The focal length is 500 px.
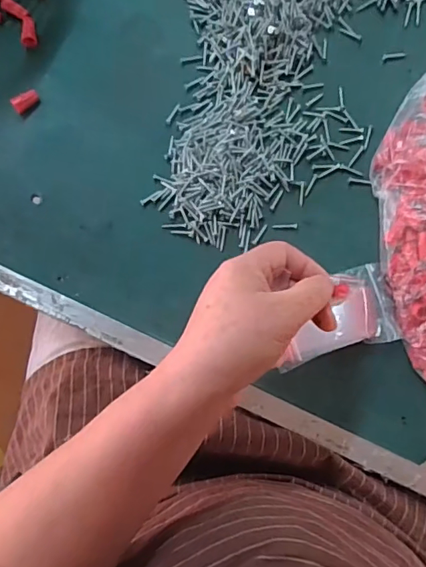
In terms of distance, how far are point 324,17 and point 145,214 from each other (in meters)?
0.233

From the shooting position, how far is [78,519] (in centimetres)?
26.4

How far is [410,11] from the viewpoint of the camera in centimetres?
45.2

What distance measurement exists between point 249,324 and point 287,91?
253mm

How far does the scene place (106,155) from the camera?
0.439 m

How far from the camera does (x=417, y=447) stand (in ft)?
1.352

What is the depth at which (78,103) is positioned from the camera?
44.9cm

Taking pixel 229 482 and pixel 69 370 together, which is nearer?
pixel 229 482

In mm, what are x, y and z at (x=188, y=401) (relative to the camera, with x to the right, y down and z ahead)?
(-14, 65, 273)

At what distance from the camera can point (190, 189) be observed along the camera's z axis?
0.425m

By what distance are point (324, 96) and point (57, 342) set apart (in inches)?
12.86

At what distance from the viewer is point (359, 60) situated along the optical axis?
1.468 feet

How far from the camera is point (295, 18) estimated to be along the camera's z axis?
44.0 cm

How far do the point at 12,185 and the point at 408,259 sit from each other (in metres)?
0.335

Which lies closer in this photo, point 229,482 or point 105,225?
point 229,482

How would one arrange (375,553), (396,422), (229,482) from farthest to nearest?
(396,422) → (229,482) → (375,553)

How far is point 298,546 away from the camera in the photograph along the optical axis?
0.938 feet

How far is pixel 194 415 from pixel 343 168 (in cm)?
26.3

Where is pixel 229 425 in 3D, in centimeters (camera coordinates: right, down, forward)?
(1.3, 11.3, 39.4)

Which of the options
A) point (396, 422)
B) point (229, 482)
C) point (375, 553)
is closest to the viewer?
point (375, 553)

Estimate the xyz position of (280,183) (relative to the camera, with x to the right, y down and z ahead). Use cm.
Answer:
(5.7, -8.5, 42.9)

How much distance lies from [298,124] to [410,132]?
0.300 ft
